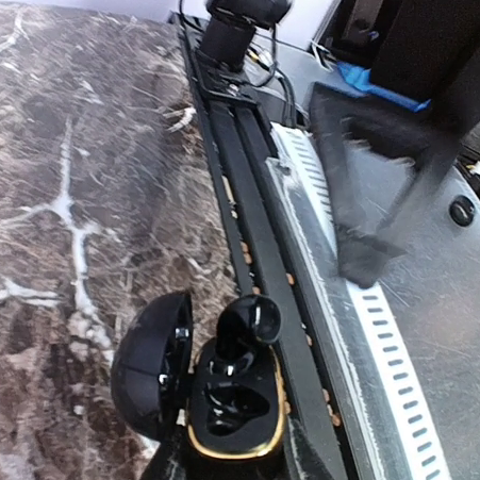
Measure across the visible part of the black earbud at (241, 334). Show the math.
Actual span ≈ 1.7 cm
Opposite edges: (217, 331), (277, 339)
Span in the image = √((277 - 217)² + (339 - 331)²) = 61 px
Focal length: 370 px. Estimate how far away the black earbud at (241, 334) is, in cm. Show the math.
Distance = focal length × actual span / span in the image = 370 × 1.7 / 61 = 10.3 cm
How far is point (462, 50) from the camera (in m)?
0.10
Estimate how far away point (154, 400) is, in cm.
7.1
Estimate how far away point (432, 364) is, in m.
0.24
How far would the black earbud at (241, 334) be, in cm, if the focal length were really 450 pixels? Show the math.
Distance = focal length × actual span / span in the image = 450 × 1.7 / 61 = 12.5 cm
